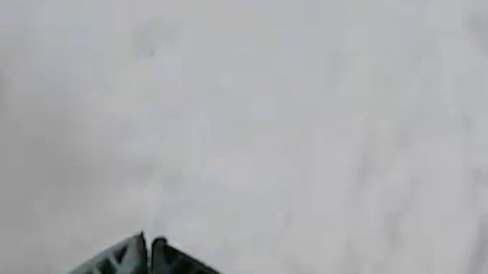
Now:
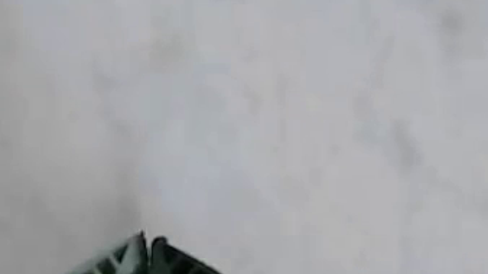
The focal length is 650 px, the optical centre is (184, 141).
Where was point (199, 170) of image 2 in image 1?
out of view
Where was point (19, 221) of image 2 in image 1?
out of view
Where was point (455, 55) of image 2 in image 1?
out of view
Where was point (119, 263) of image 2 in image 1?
on the gripper
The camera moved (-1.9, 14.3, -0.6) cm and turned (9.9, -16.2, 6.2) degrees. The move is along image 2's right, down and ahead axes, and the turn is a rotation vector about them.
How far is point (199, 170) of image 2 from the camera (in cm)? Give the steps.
Match in image 1: out of view, so can't triangulate
Depth by eye ≈ 14.8 cm
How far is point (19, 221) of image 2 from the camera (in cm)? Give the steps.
Match in image 1: out of view, so can't triangulate
Depth by eye ≈ 15.7 cm
